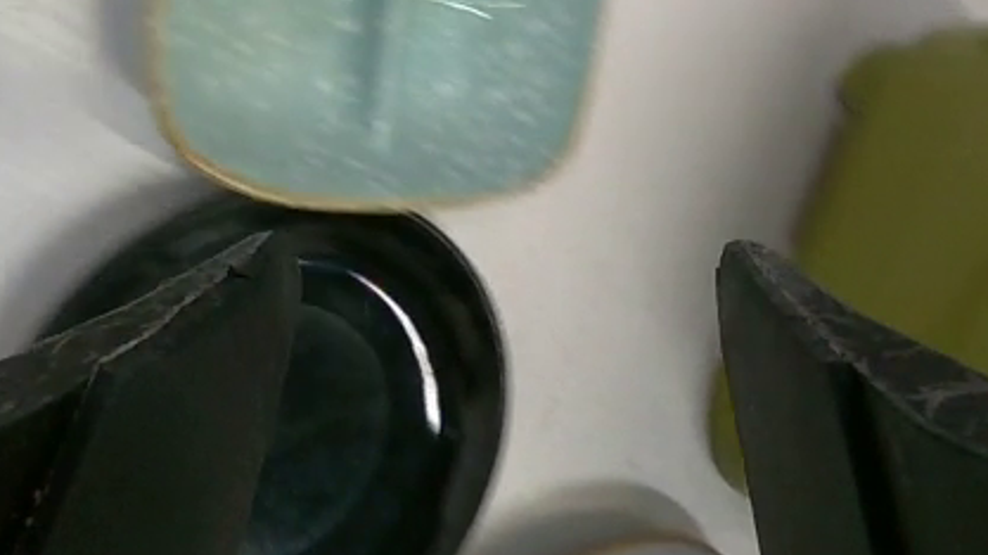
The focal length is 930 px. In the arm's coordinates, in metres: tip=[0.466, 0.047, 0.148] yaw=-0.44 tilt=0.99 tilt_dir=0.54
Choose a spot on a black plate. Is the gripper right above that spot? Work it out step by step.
Black plate: at (389, 435)
Going straight down, the gripper lands at: (235, 182)
Offset right in the picture ≈ 0.050 m
Offset up in the picture ≈ -0.085 m
Picture right, in the arm's axes = (cos(yaw), sin(yaw)) = (cos(-0.44), sin(-0.44)) = (0.905, -0.426)
Picture up, in the arm's axes = (-sin(yaw), cos(yaw)) = (0.426, 0.905)
Move = offset right · picture right + offset up · picture up = 0.050 · (0.905, -0.426) + (-0.085) · (0.426, 0.905) = (0.009, -0.098) m
Target = tip + move = (0.466, 0.047) + (0.009, -0.098) = (0.475, -0.051) m
Distance to move = √(0.009² + (-0.098)²) = 0.098 m
Lined up (within 0.02 m)? 0.098 ≥ 0.02, so no
